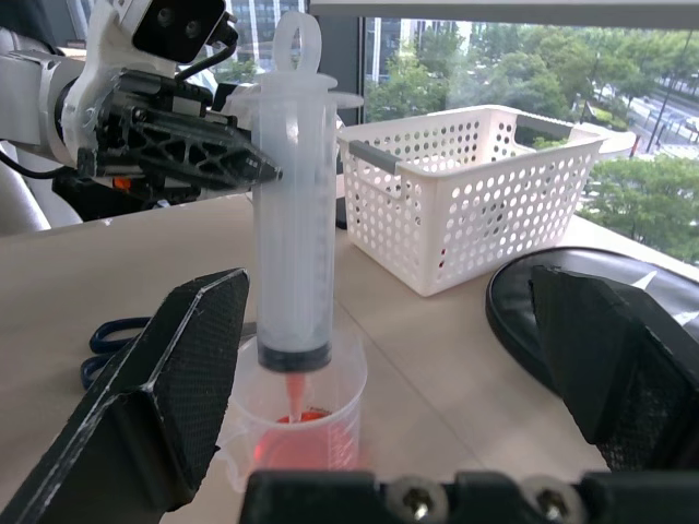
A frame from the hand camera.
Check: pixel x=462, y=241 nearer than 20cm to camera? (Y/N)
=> N
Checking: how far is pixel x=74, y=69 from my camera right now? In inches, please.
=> Looks like 9.4in.
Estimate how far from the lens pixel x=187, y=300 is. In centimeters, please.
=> Close to 7.6cm.
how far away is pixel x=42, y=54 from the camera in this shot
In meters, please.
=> It's roughly 0.252m from the lens.
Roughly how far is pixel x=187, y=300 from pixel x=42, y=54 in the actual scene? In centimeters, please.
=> Roughly 26.7cm.
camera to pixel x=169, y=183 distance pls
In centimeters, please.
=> Estimated at 22.0cm.
